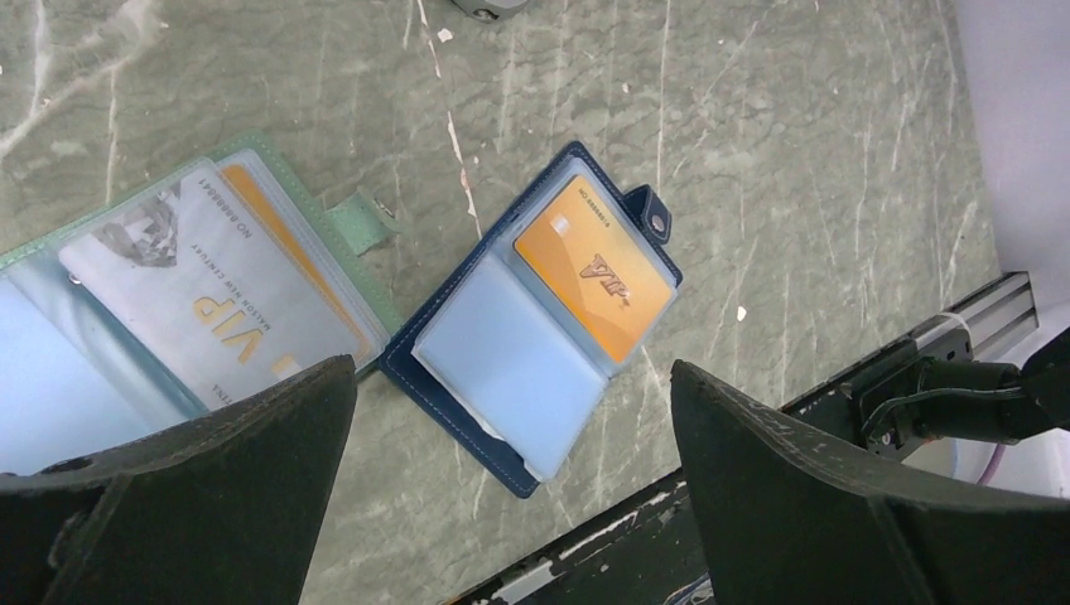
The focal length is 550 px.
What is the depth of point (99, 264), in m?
0.177
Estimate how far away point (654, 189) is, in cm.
32.4
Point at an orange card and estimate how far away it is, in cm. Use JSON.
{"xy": [577, 248], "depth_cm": 27.4}
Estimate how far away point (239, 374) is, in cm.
19.6
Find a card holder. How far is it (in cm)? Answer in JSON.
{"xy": [496, 358], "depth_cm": 24.7}
